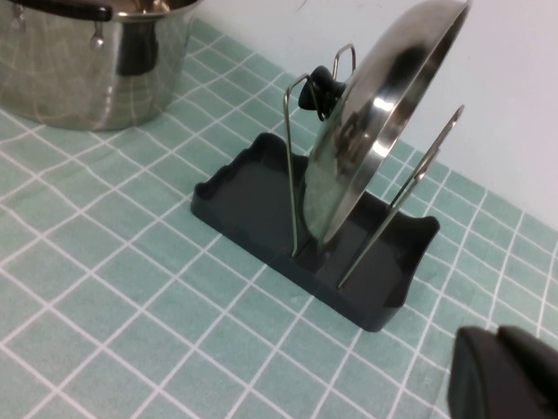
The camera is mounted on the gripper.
When the rack at (253, 195) and the spot at (306, 200) are compared by camera distance, the farther is the rack at (253, 195).
The distance between the lens and the spot at (96, 300) is 0.388 metres.
The spot at (294, 397) lies at roughly 0.379 metres from the camera.
The distance between the lens and the spot at (309, 59) is 0.688 metres.
Seen from the camera, the spot at (153, 97) lies at a depth of 0.526 metres.
